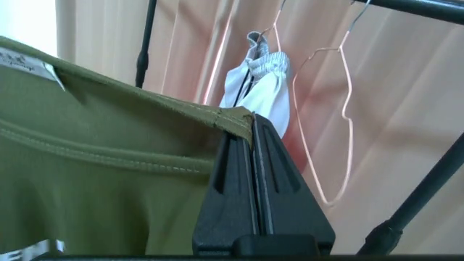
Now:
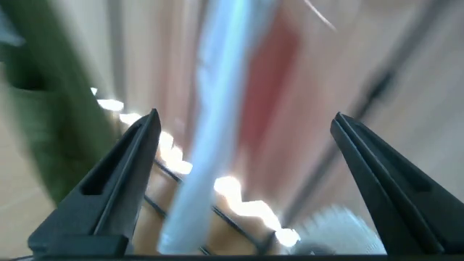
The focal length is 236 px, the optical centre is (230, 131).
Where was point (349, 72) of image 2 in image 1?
[348, 191]
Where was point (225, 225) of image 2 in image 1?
out of view
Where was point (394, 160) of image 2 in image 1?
on the gripper
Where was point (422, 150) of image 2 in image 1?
out of view
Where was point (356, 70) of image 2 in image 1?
[356, 192]
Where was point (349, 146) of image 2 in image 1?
on the gripper
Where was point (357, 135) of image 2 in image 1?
on the gripper
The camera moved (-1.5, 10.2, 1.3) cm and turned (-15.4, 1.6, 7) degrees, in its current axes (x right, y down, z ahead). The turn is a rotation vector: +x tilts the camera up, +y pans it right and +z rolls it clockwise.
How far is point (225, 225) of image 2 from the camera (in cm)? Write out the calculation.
In image 1: out of view, so can't triangulate
Depth by eye ≈ 93.2 cm
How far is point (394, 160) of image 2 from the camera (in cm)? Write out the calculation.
In image 1: it moves with the camera, so can't triangulate
Depth by eye ≈ 9.6 cm
